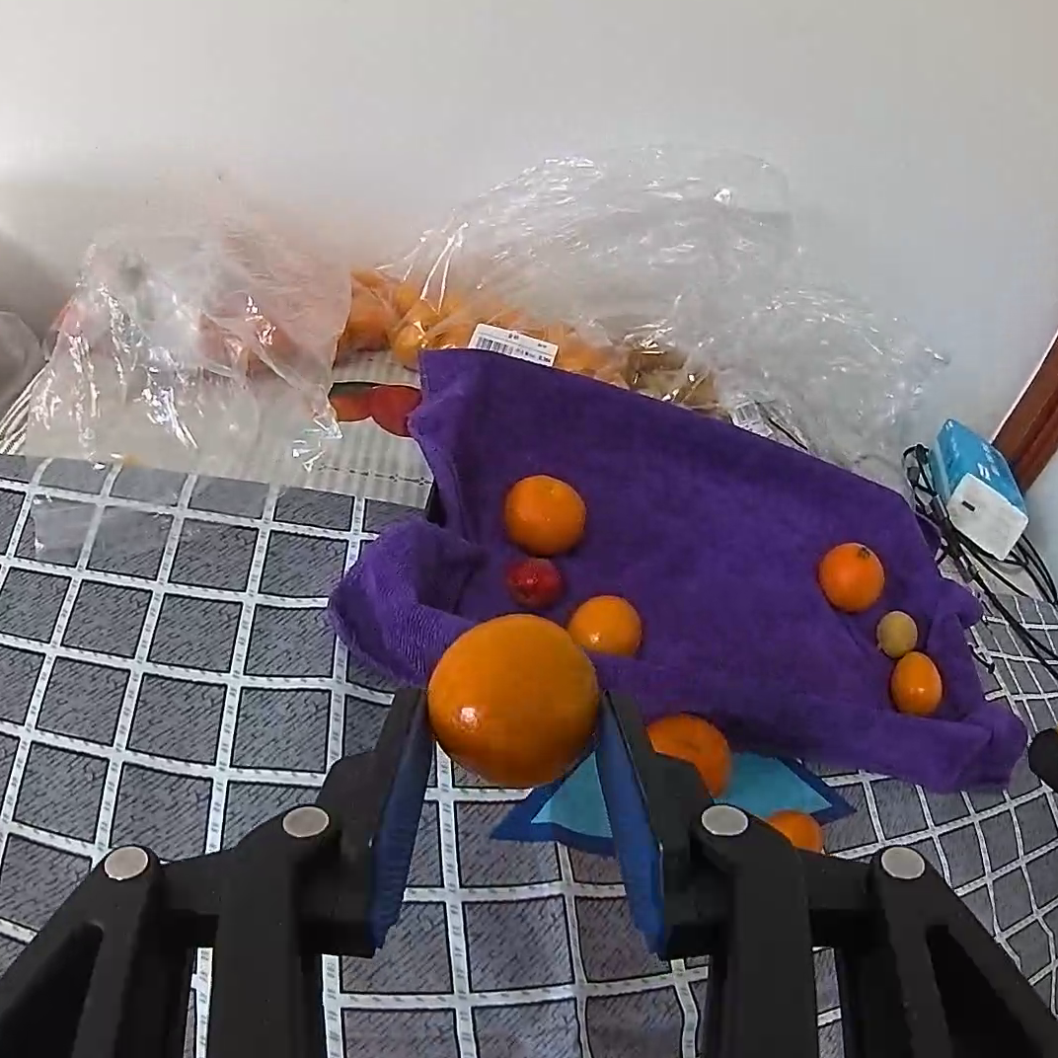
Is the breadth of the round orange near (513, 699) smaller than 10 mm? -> no
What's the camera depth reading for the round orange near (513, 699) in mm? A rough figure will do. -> 105 mm
